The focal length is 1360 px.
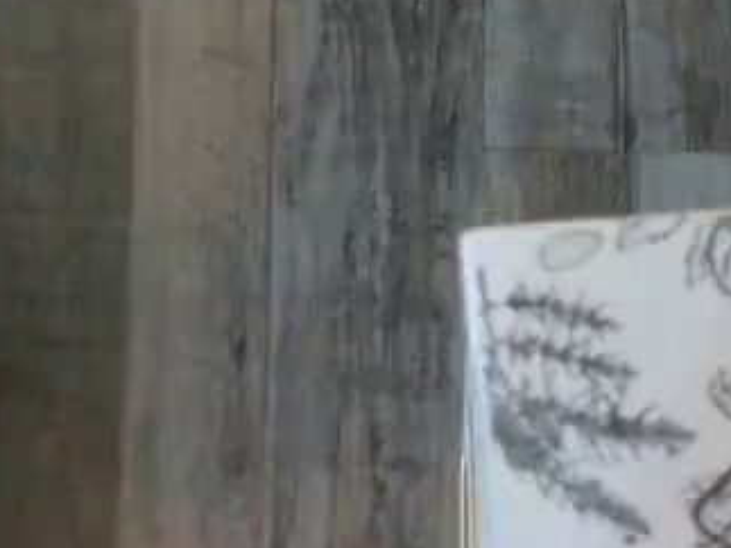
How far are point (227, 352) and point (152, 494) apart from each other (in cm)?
5.2

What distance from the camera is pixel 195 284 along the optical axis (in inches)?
18.28

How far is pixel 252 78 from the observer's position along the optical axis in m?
0.466

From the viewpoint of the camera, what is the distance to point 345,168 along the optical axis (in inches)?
18.24

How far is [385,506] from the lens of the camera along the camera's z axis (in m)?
0.460

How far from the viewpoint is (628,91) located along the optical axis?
0.461 m

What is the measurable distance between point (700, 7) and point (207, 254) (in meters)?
0.189

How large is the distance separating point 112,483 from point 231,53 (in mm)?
149

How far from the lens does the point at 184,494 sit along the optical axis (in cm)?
46.2

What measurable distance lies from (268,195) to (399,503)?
0.367 ft

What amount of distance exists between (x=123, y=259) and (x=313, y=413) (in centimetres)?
8.2

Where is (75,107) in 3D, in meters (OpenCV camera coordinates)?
(-0.098, -0.056, 0.468)

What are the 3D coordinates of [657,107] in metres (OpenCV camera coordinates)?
(0.100, -0.057, 0.460)

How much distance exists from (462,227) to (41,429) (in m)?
0.154

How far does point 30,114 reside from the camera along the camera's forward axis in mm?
468

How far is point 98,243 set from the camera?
1.529ft

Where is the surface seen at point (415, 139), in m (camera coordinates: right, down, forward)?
(0.017, -0.046, 0.462)

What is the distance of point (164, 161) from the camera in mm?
466
